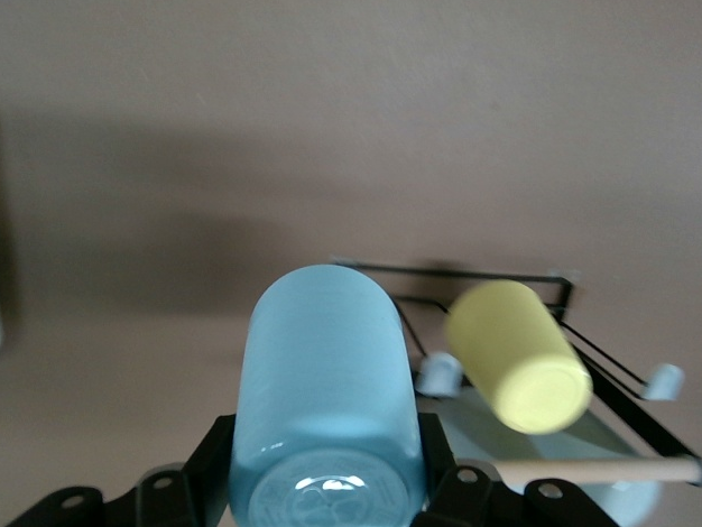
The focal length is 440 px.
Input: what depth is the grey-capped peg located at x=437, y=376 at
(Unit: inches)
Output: 11.5 in
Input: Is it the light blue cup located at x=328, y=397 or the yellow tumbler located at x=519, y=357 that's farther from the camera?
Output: the yellow tumbler
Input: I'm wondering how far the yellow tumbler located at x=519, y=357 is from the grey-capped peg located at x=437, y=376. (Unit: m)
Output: 0.061 m
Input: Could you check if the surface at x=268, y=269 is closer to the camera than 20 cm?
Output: no
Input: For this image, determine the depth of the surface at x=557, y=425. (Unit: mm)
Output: 259 mm
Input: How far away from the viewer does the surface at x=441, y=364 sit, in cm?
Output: 29.1 cm
